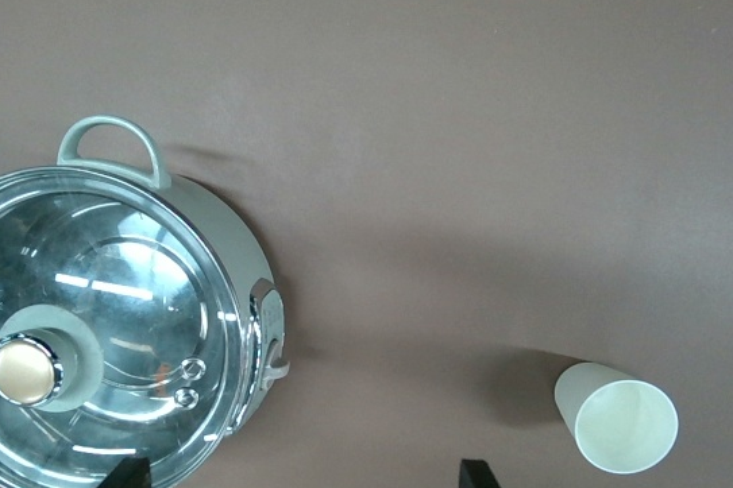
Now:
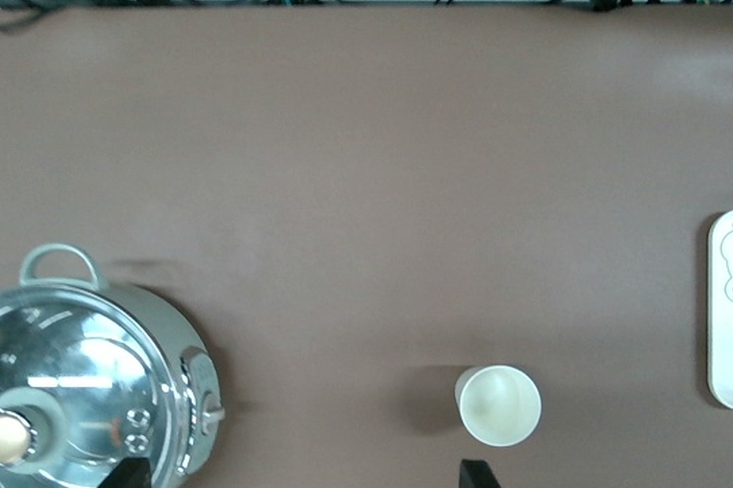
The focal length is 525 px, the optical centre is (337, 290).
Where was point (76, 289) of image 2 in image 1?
[131, 184]
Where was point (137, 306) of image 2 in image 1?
[202, 218]
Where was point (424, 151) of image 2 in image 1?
[600, 77]
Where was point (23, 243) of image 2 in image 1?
[63, 99]
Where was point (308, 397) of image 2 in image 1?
[381, 355]
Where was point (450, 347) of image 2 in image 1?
[564, 332]
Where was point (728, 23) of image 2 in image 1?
out of view
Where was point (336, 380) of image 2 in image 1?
[419, 344]
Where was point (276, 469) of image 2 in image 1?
[327, 428]
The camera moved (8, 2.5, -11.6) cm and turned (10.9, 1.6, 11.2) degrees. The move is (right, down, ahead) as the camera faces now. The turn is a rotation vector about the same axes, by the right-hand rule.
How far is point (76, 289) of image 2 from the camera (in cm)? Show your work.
Same point in image 1: (131, 184)
Lens distortion: small
Corrected for the turn = (131, 184) rotated by (-10.9, -1.6, -11.2) degrees = (110, 327)
Shift in y = 327 - 289 = 38 px
Pixels from centre = 327 - 290 = 37 px
Depth = (focal length * move down - pixels from centre * move ahead) / shift = (525 * 2.5 - 37 * (-11.6)) / 38 = (1312.5 - (-429.2)) / 38 = 1741.7 / 38 = 45.8 cm
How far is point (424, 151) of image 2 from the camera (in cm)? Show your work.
Same point in image 1: (600, 77)
Lens distortion: small
Corrected for the turn = (600, 77) rotated by (-10.9, -1.6, -11.2) degrees = (533, 146)
Shift in x = 533 - 424 = 109 px
Pixels from centre = 533 - 337 = 196 px
Depth = (focal length * move right - pixels from centre * move ahead) / shift = (525 * 8 - 196 * (-11.6)) / 109 = (4200 - (-2273.6)) / 109 = 6473.6 / 109 = 59.4 cm
